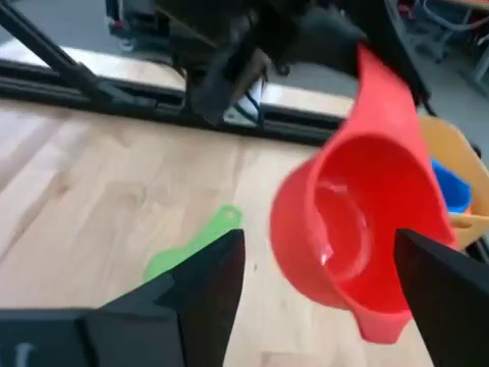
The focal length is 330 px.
The left/right displacement of the red bowl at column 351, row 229 relative to the tool tip is 23 mm right.
The forward distance from the fingertips along the tool axis to the red bowl is 53 mm.
